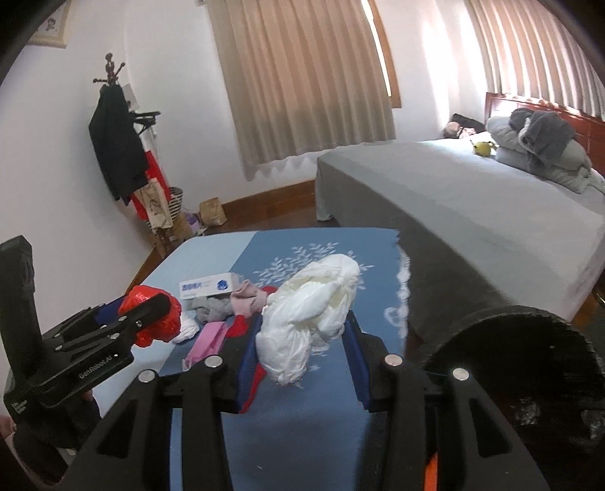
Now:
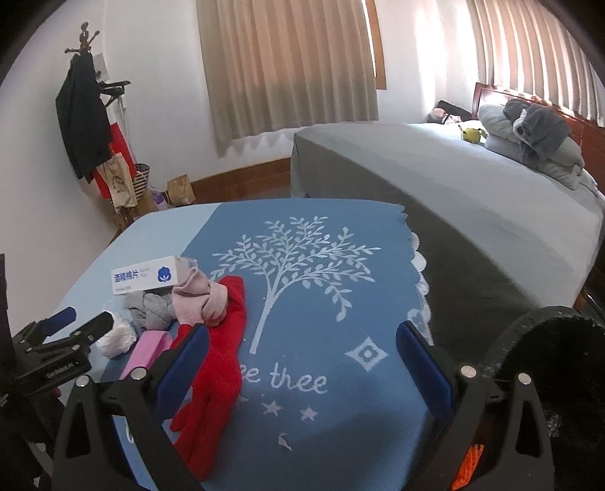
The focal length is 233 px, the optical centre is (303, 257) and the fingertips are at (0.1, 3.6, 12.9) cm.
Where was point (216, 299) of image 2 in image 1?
[260, 299]
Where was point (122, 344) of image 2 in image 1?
[189, 332]
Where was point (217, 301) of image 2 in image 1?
[261, 301]
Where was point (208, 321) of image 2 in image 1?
[255, 313]
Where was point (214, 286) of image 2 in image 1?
[259, 292]
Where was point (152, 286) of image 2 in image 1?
[213, 293]
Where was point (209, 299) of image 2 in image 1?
[256, 300]
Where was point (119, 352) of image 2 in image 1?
[185, 338]
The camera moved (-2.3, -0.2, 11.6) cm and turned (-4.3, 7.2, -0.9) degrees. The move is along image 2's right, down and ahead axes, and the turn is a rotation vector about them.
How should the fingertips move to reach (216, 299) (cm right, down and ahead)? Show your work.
Match in image 1: (260, 299)
Lens distortion: small
Corrected for the turn = (260, 299) rotated by (4.3, -7.2, 0.9) degrees = (229, 281)
Shift in y = 281 - 299 = -18 px
Pixels from centre = 281 - 257 = 24 px
Depth = (focal length · move down - pixels from centre · move ahead) / shift = (233 · (-0.2) - 24 · 11.6) / (-18) = (-46.6 - 278.4) / (-18) = -325 / (-18) = 18.1 cm
Right of the camera ≈ -7.2 cm
Down from the camera ≈ 3.5 cm
From the fingertips = (right, down, depth) - fingertips = (-7.2, 3.5, 18.1) - (0.1, 3.6, 12.9) = (-7.3, -0.1, 5.2) cm
Between the fingers? no
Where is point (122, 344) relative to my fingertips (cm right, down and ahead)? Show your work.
Match in image 1: (189, 332)
Lens distortion: too large to triangulate
Estimated depth ≈ 17.3 cm
Right of the camera ≈ -18.7 cm
Down from the camera ≈ 9.0 cm
From the fingertips = (right, down, depth) - fingertips = (-18.7, 9.0, 17.3) - (0.1, 3.6, 12.9) = (-18.8, 5.4, 4.4) cm
Between the fingers? no
